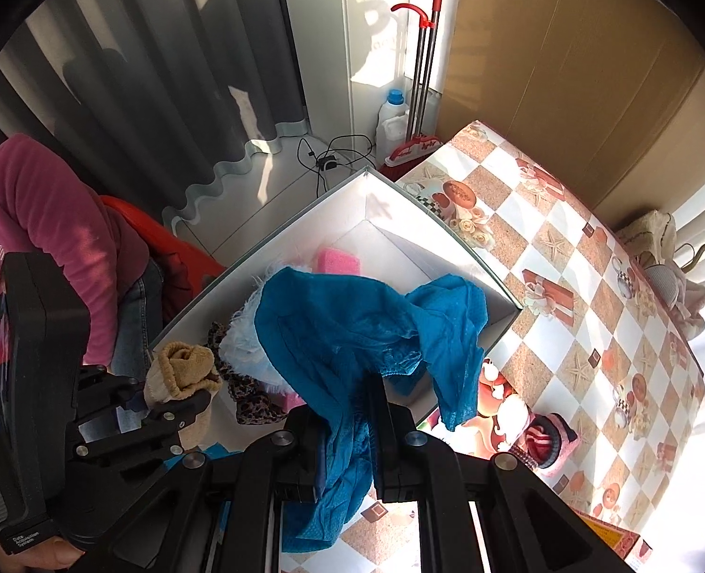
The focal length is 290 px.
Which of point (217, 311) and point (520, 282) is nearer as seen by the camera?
point (217, 311)

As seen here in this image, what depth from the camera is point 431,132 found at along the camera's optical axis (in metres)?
0.97

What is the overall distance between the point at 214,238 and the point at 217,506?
1.11 meters

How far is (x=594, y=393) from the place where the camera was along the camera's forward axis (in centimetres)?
27.3

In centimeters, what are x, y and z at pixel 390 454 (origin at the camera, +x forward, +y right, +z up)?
(7.1, 1.1, -4.7)

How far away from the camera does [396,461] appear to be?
0.228 feet

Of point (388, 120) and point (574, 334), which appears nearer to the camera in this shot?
point (574, 334)

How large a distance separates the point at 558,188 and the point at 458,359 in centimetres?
45.1

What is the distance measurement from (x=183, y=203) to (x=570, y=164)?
1269 millimetres

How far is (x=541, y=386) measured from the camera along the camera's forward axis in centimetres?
28.5

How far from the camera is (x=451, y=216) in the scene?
36.6cm

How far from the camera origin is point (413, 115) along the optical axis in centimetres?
75.2

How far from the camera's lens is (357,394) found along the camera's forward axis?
10.5cm

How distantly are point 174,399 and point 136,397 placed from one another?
0.092 feet

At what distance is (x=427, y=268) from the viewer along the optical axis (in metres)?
0.33

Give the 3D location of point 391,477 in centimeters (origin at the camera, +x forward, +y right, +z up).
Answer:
(6.5, 1.1, -5.1)

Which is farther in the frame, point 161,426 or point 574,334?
point 574,334
